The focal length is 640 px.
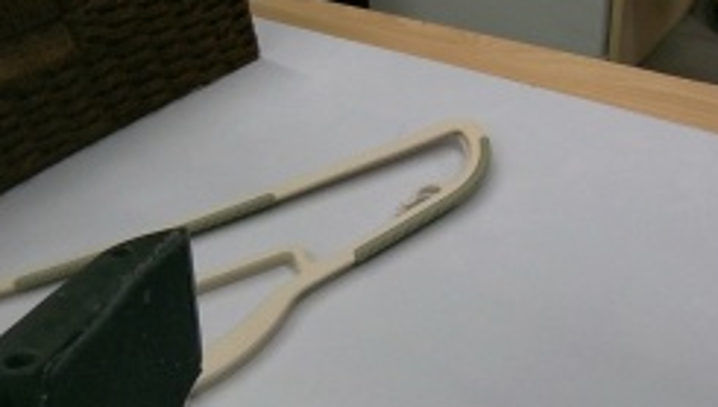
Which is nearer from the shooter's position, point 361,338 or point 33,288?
point 361,338

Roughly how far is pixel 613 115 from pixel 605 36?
1.207 metres

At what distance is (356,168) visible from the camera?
0.400m

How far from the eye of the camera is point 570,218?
33.9 cm

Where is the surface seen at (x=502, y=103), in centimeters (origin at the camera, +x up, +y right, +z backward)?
(7.0, 10.2, -44.3)

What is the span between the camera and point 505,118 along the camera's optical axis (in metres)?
0.427

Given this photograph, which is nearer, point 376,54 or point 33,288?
point 33,288

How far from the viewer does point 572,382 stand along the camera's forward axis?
0.856ft

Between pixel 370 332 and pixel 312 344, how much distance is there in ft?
0.092

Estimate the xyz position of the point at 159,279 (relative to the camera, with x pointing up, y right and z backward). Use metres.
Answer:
(-0.010, -0.026, -0.086)

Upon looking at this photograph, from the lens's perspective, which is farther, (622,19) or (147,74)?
(622,19)

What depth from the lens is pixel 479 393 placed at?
0.265 m

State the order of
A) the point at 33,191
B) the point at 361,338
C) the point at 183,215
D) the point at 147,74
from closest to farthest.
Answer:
the point at 361,338
the point at 183,215
the point at 33,191
the point at 147,74

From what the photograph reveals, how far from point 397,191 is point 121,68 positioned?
23.3 centimetres

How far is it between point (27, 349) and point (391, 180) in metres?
0.331

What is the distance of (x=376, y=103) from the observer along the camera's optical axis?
47.0 cm

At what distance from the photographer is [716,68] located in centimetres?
157.7

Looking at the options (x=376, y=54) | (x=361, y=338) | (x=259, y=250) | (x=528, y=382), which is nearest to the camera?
(x=528, y=382)

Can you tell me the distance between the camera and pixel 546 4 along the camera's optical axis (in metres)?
1.532

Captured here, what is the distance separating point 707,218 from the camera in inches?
12.67

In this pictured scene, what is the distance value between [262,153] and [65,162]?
0.146 meters

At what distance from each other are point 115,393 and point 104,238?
34.0 centimetres

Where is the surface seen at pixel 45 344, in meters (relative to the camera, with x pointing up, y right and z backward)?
(-0.015, -0.032, -0.068)
